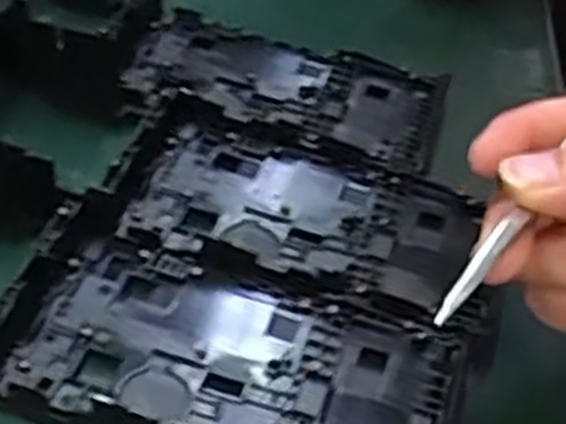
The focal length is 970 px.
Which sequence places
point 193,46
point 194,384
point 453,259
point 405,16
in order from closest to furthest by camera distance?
1. point 194,384
2. point 453,259
3. point 193,46
4. point 405,16

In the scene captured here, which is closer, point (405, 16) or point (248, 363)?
point (248, 363)

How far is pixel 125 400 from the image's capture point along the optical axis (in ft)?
0.972

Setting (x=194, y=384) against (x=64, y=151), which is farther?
(x=64, y=151)

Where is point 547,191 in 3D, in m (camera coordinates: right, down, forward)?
(0.070, -0.005, 0.260)

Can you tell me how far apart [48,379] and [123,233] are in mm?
68

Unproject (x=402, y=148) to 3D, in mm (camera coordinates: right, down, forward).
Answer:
(50, -26, 408)

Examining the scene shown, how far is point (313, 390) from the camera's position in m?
0.304

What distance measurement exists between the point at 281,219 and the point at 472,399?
0.097m

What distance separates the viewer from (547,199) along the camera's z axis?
261mm

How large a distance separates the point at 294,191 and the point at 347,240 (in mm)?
31

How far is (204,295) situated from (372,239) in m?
0.070

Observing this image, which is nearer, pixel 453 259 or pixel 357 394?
pixel 357 394

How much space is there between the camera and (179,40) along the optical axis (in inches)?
17.68

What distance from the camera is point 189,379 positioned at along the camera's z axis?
304 millimetres

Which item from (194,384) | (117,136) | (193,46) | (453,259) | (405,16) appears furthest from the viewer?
(405,16)

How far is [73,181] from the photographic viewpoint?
0.379 meters

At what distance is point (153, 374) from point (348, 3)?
28.7 centimetres

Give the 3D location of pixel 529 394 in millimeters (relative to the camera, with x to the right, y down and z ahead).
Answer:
(82, 61, 324)

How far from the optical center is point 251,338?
31.8 cm

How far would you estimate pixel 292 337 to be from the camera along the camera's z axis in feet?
1.053

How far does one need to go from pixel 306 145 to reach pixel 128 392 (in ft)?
0.460

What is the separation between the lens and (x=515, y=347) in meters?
0.330
